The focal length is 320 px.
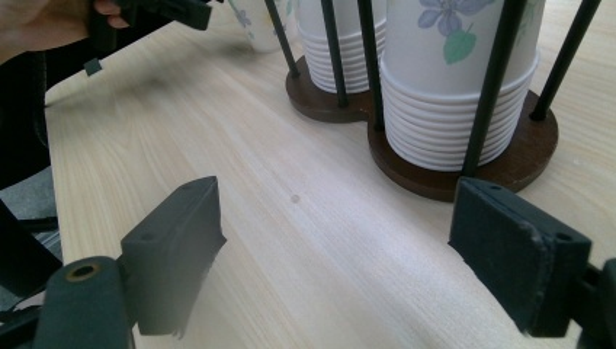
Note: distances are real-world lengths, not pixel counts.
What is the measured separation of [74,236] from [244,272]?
0.145m

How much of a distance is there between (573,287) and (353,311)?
104 millimetres

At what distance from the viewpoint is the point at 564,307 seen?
6.6 cm

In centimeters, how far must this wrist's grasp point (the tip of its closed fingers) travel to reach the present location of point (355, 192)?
8.5

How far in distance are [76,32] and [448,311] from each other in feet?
1.259

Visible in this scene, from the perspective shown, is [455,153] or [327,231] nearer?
[455,153]

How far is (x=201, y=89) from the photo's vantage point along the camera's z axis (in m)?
0.319

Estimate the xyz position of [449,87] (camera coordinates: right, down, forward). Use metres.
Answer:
(0.062, -0.038, 0.135)

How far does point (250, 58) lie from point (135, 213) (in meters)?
0.195

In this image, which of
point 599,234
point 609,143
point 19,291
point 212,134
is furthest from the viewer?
point 19,291

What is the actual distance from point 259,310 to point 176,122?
19.9 centimetres

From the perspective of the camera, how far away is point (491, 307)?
13.9 centimetres

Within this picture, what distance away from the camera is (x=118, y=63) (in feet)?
1.370

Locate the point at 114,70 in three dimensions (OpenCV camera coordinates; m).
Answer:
(-0.250, -0.136, 0.407)

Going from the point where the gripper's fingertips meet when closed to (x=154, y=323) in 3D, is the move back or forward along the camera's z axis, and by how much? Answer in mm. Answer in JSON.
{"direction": "back", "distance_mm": 44}

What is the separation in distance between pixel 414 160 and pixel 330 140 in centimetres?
6.8

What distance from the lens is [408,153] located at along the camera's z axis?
0.179m

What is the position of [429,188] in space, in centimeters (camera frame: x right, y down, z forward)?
(6.7, 0.7, 17.1)

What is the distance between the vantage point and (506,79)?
133 millimetres

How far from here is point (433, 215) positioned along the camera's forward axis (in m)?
0.173

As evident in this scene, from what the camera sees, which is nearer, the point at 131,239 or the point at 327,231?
the point at 131,239

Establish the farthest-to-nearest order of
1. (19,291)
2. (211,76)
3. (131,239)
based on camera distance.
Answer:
(19,291) > (211,76) > (131,239)

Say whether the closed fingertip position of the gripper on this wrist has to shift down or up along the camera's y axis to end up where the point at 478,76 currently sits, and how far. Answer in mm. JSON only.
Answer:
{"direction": "up", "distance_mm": 49}

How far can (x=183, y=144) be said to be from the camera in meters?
0.268

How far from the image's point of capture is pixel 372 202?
18.7 cm

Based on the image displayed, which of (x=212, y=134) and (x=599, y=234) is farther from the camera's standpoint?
(x=212, y=134)

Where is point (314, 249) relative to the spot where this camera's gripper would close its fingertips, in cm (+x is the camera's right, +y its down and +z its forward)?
(-0.5, 3.4, 6.6)
